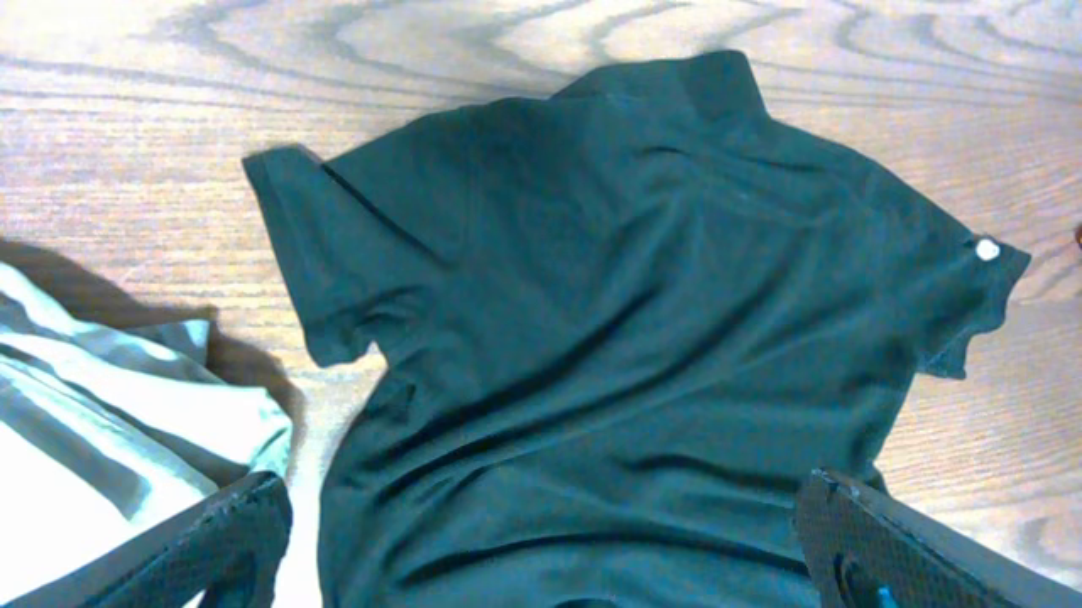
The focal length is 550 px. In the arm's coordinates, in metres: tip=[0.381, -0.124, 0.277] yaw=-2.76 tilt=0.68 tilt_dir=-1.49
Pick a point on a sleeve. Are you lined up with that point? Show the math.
Sleeve: at (366, 211)
Going straight down, the gripper lands at: (444, 433)
Error right in the image ≈ -0.059 m
Error up in the image ≈ 0.148 m
Image right, in the arm's axes = (cos(yaw), sin(yaw)) = (cos(-2.76), sin(-2.76)) = (-0.928, -0.372)
Image up, in the arm's axes = (-sin(yaw), cos(yaw)) = (0.372, -0.928)
Move = error right × image right + error up × image up = -0.059 × (-0.928, -0.372) + 0.148 × (0.372, -0.928) = (0.110, -0.115) m
Goal = tip + move = (0.381, -0.124) + (0.110, -0.115) = (0.491, -0.239) m
Distance to move = √(0.110² + (-0.115)²) = 0.159 m
Lined up (within 0.02 m)? 0.159 ≥ 0.02, so no
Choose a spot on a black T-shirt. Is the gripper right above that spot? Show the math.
Black T-shirt: at (660, 293)
Going straight down, the gripper lands at: (444, 433)
Error right in the image ≈ 0.156 m
Error up in the image ≈ 0.103 m
Image right, in the arm's axes = (cos(yaw), sin(yaw)) = (cos(-2.76), sin(-2.76)) = (-0.928, -0.372)
Image up, in the arm's axes = (-sin(yaw), cos(yaw)) = (0.372, -0.928)
Move = error right × image right + error up × image up = 0.156 × (-0.928, -0.372) + 0.103 × (0.372, -0.928) = (-0.106, -0.154) m
Goal = tip + move = (0.381, -0.124) + (-0.106, -0.154) = (0.275, -0.278) m
Distance to move = √((-0.106)² + (-0.154)²) = 0.187 m
Lined up (within 0.02 m)? 0.187 ≥ 0.02, so no
